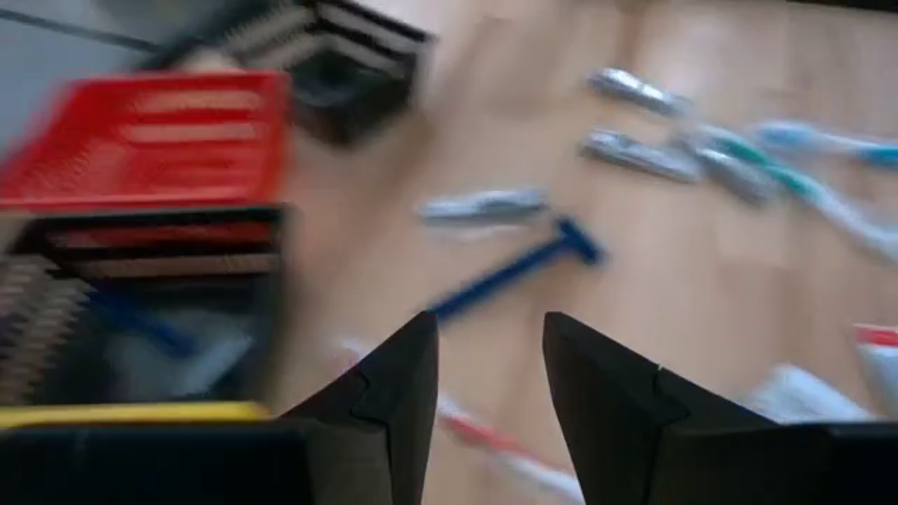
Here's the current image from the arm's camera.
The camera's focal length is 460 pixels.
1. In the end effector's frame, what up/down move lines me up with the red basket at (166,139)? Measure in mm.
Up: 23 millimetres.
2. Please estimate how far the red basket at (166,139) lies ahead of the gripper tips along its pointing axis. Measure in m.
Around 0.248 metres.
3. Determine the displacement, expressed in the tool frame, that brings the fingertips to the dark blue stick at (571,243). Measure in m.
Right: 0.062 metres, then down: 0.032 metres, then forward: 0.168 metres.
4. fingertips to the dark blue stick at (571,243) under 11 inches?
Yes.
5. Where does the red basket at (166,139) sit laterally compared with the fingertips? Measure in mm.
Left: 225 millimetres.
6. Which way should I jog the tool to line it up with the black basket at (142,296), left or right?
Left.
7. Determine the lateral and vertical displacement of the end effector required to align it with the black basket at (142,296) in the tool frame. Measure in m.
Left: 0.198 metres, then down: 0.060 metres.
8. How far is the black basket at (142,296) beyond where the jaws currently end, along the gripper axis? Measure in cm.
Around 15.0 centimetres.
